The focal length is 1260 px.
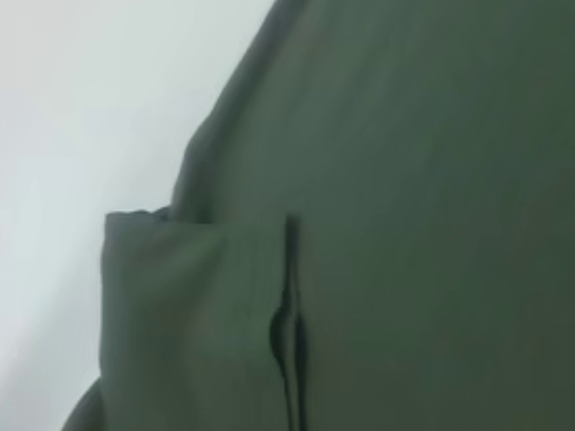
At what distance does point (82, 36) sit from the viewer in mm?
650

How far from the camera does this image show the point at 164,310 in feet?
1.625

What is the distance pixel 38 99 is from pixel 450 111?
0.266 meters

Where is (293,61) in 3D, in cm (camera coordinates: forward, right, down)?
(52.4, 0.3, -6.2)

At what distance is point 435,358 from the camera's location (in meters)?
0.399

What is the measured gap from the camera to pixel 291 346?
442 millimetres

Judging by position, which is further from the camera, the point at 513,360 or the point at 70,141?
the point at 70,141

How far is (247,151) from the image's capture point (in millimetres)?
514

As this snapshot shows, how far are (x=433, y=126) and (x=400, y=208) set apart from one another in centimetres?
3.3

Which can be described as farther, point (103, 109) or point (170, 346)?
point (103, 109)

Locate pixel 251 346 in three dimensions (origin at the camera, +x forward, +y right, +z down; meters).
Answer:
(0.456, -0.013, 0.047)

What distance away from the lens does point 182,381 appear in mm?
470

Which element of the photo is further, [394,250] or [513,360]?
[394,250]

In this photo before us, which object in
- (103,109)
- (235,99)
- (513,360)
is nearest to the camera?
(513,360)

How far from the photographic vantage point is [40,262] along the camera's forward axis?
0.578 meters

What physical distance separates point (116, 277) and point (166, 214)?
33 millimetres

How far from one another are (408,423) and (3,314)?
246 mm

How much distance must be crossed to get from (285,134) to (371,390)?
13.2 cm

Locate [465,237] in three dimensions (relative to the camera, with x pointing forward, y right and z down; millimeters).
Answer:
(417, 59, 7)

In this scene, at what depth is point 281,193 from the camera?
0.489 m

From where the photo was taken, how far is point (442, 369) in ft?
1.297

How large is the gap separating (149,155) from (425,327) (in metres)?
0.196

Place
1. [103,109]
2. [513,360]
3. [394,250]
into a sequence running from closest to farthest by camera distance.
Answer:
[513,360] < [394,250] < [103,109]
